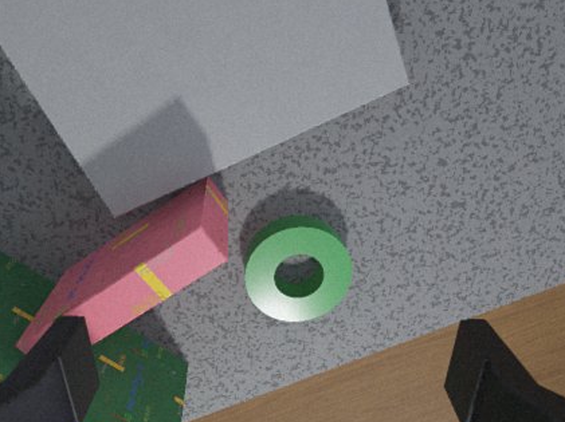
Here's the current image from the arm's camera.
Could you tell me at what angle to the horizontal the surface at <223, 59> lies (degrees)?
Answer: 0 degrees
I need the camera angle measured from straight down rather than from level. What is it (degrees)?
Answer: 22 degrees
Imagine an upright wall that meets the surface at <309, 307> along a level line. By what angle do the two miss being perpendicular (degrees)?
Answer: 0 degrees
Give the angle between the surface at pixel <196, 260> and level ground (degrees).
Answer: 0 degrees
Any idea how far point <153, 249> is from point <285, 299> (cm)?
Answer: 10.6 cm
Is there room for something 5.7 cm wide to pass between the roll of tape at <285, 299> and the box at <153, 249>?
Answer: no
